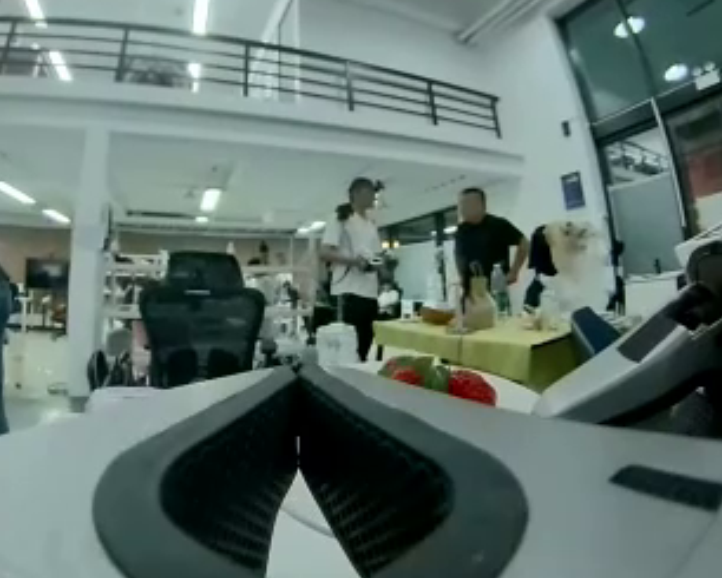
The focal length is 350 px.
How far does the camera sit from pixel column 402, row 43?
4.544 meters
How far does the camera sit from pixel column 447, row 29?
5.009 meters
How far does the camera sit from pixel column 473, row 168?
4.722 meters
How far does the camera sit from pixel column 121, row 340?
2.777 meters
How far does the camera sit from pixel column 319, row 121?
3.459 meters
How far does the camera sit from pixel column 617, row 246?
3.996 meters
